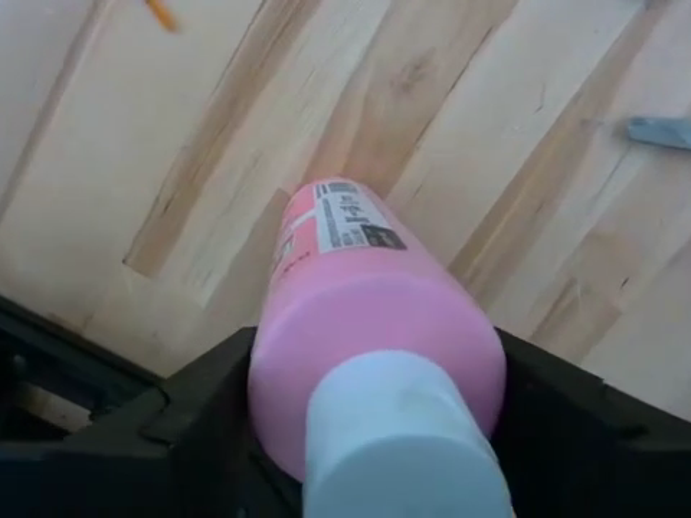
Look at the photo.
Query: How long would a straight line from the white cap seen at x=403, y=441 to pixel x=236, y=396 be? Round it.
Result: 4 centimetres.
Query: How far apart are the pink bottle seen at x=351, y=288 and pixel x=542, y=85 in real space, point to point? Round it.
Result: 17 centimetres.
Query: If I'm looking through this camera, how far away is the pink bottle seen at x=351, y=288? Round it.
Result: 8 centimetres.
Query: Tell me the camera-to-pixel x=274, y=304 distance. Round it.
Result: 9 centimetres.
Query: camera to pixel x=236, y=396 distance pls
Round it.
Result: 8 centimetres.
